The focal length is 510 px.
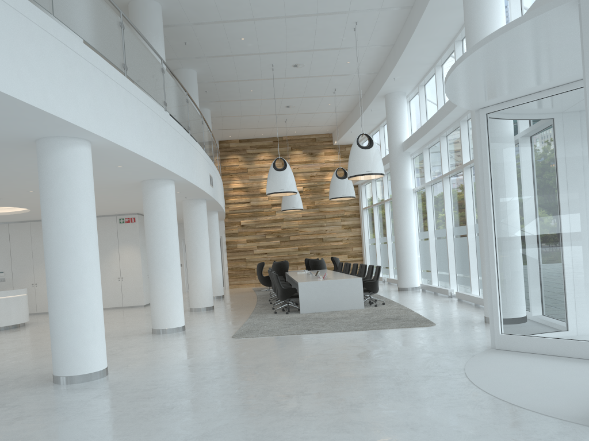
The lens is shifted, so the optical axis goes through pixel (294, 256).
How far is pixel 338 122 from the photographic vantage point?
21.1 meters

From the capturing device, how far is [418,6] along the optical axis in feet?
35.5

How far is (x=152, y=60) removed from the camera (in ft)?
29.1

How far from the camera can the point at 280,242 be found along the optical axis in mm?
23092

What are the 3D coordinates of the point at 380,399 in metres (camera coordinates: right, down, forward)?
(0.81, 1.36, 4.81)

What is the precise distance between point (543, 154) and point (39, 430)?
6.11 m

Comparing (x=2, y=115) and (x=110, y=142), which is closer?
(x=2, y=115)

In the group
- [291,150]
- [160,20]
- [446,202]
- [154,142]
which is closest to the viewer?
[154,142]

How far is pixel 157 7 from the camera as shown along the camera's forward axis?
10288mm

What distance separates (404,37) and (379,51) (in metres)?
1.57

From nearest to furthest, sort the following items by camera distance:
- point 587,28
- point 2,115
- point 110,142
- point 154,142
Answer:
point 587,28 → point 2,115 → point 110,142 → point 154,142

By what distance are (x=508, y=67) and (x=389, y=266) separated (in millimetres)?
14972

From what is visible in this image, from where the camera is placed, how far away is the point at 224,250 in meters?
23.0

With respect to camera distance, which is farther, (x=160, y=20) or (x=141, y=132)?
(x=160, y=20)

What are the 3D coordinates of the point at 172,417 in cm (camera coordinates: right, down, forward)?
(-112, 150, 472)

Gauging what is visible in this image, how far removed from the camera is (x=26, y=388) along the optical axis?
20.7ft

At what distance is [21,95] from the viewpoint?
194 inches

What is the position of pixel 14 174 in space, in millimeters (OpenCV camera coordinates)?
(-4730, -1380, 8622)

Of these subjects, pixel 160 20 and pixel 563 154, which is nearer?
pixel 563 154

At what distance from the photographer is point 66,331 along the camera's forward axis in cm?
637

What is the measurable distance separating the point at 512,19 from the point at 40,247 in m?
15.0

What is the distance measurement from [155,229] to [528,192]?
6889mm

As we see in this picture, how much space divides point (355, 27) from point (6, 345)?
34.1ft
